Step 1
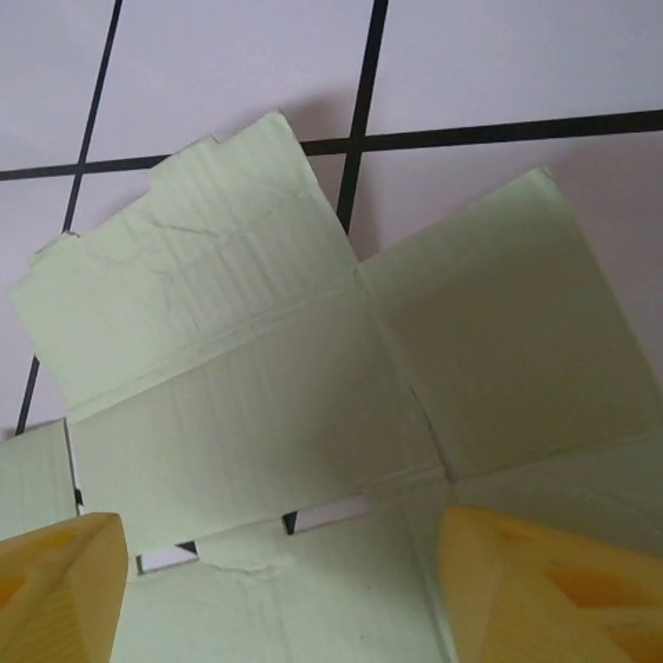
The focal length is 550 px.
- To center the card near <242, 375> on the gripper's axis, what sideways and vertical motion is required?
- 0.008 m to the left and 0.004 m up
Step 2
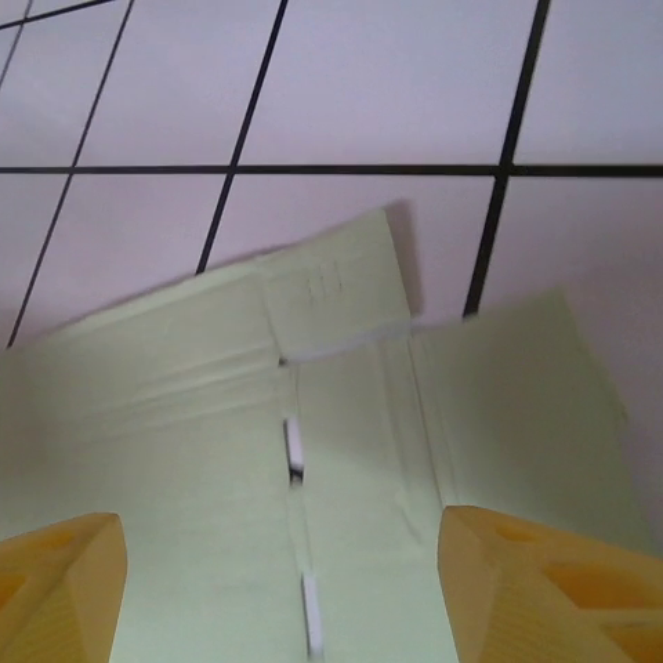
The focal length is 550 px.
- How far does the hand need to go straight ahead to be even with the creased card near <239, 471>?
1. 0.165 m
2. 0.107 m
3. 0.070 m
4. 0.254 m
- 3. 0.070 m
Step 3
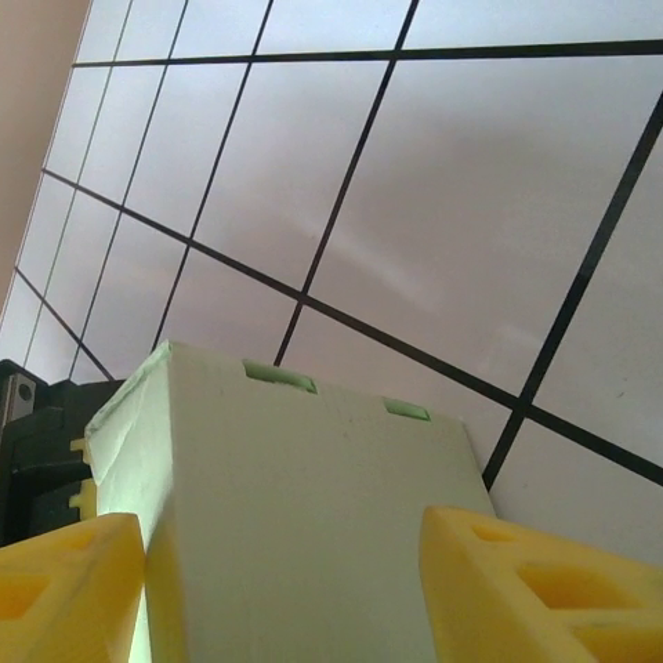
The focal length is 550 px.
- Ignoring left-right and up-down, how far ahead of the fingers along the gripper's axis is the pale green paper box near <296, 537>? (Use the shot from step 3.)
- 0.006 m
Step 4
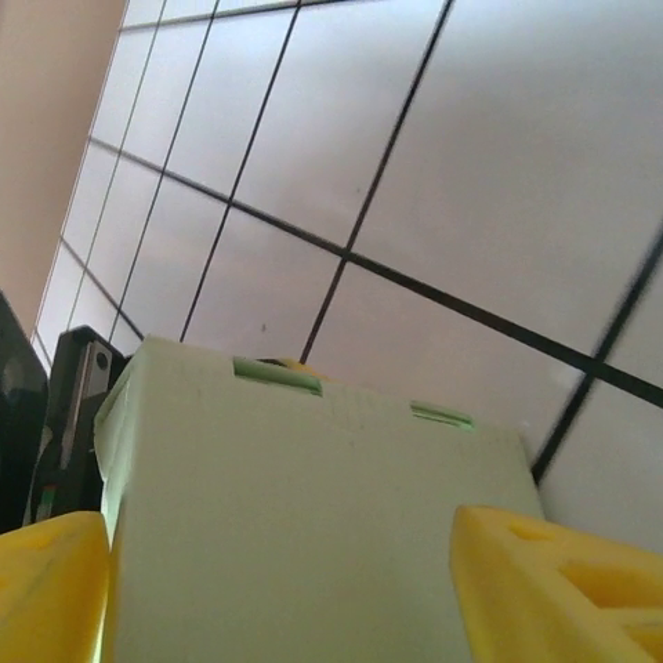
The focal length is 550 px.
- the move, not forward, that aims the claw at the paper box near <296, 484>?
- 0.003 m to the right and 0.003 m up
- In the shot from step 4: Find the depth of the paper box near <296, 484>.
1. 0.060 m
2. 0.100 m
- 2. 0.100 m
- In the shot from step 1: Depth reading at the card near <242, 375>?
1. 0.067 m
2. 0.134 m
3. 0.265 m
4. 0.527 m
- 2. 0.134 m
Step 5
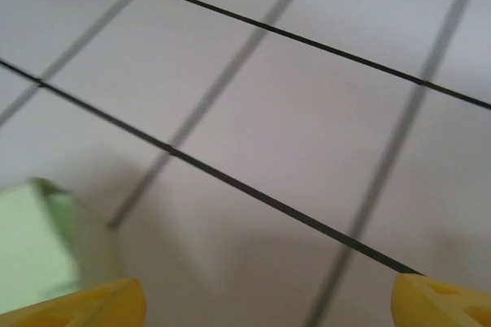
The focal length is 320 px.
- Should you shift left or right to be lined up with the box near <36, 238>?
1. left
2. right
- 1. left
